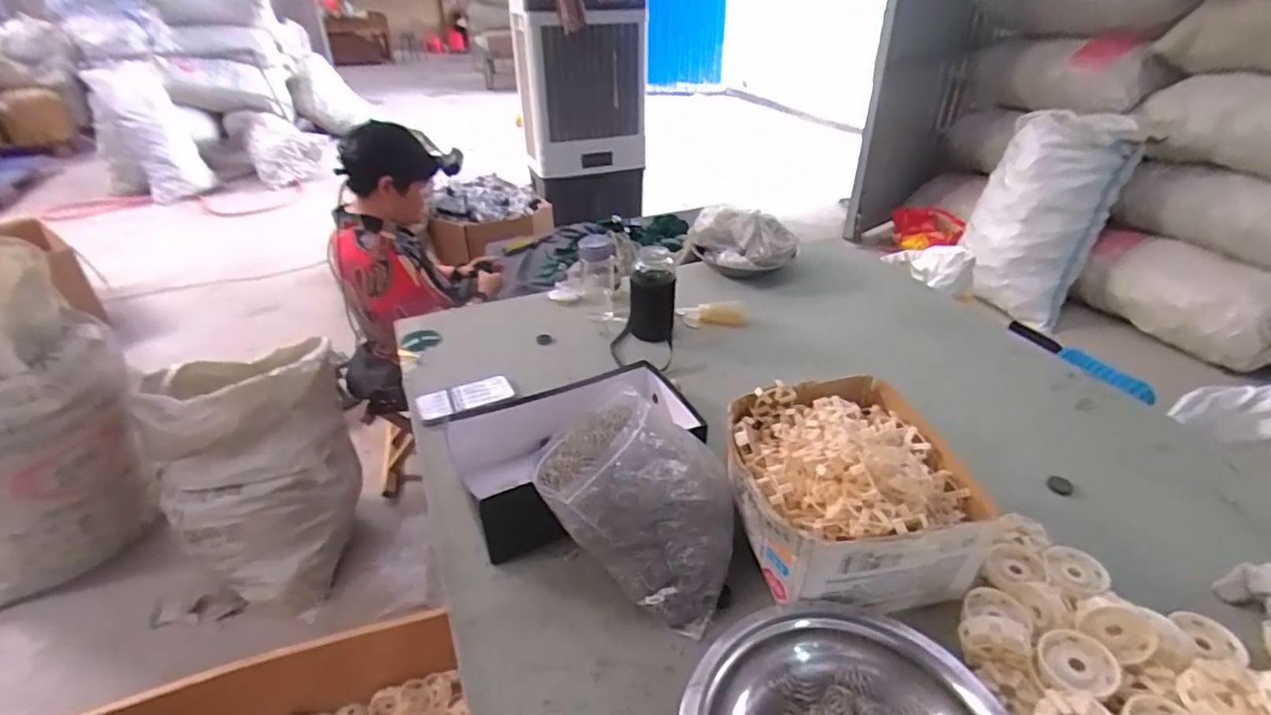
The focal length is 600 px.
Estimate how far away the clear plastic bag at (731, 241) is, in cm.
146.8
